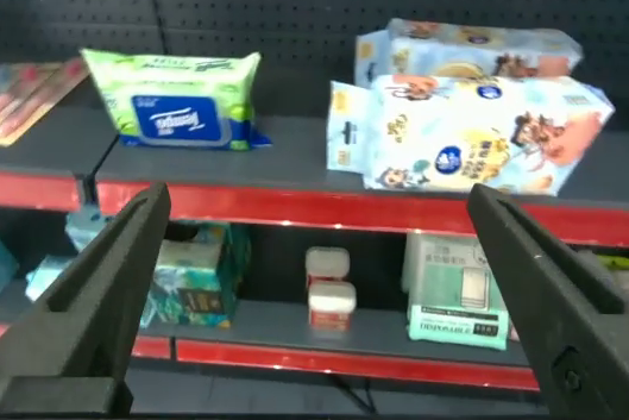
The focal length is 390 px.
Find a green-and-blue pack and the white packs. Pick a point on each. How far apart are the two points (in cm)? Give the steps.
Green-and-blue pack: at (176, 96), depth: about 41.7 cm
White packs: at (471, 129), depth: about 36.1 cm
Offset across the image: about 29.5 cm
Depth offset = 41.7 - 36.1 = 5.6 cm
Total distance = sqrt(offset across the image^2 + depth offset^2) = sqrt(29.5^2 + 5.6^2) = 30.0 cm
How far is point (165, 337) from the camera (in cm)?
70.8
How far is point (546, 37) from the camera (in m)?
0.443
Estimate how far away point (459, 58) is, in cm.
44.8
